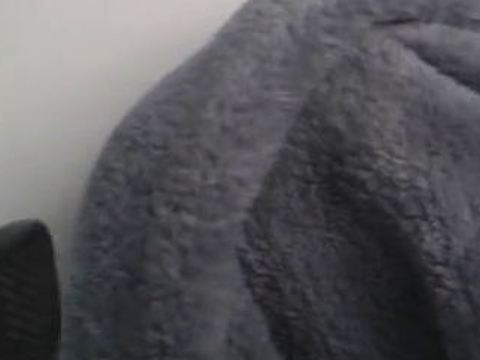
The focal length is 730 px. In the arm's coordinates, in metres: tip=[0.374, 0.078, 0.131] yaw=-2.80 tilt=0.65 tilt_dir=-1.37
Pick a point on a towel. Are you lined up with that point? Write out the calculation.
Towel: pixel (372, 229)
Going straight down, the gripper lands at: (326, 319)
Offset right in the picture ~ 0.009 m
Offset up in the picture ~ 0.020 m
Picture right, in the arm's axes = (cos(yaw), sin(yaw)) = (cos(-2.80), sin(-2.80)) = (-0.942, -0.335)
Picture up, in the arm's axes = (-sin(yaw), cos(yaw)) = (0.335, -0.942)
Move = offset right * picture right + offset up * picture up = 0.009 * (-0.942, -0.335) + 0.020 * (0.335, -0.942) = (-0.002, -0.022) m
Goal = tip + move = (0.374, 0.078) + (-0.002, -0.022) = (0.372, 0.056) m
Distance to move = sqrt((-0.002)**2 + (-0.022)**2) = 0.022 m
Lined up (within 0.02 m)? 0.022 >= 0.02, so no
